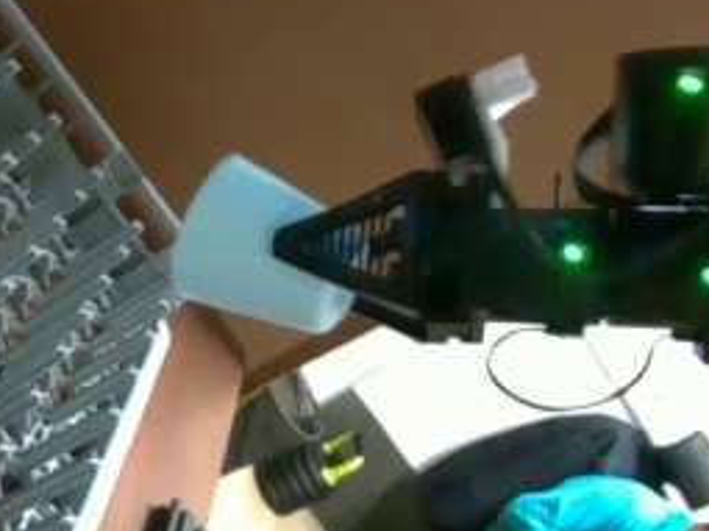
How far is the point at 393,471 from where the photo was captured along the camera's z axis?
8.562 feet

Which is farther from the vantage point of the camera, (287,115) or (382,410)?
(382,410)

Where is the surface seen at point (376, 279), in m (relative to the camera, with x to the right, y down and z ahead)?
(0.009, 0.007, 0.416)

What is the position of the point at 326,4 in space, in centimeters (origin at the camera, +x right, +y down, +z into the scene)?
(-2.7, -22.3, 79.7)

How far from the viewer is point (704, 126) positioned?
0.414 meters

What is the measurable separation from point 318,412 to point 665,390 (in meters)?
0.930

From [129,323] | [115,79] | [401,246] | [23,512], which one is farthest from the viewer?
[115,79]

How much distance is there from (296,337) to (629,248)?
603mm

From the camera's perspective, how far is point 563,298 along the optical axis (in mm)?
423

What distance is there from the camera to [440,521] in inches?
98.05

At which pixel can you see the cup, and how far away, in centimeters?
(251, 246), 44.4 centimeters

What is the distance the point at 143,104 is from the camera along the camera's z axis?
0.822 meters

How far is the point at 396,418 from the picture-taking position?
2.615 meters

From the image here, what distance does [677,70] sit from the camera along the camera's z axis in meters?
0.414

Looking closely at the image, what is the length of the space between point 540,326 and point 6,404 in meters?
0.308

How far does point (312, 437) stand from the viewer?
8.272ft

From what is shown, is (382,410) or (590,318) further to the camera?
(382,410)

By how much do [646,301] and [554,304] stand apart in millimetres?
40
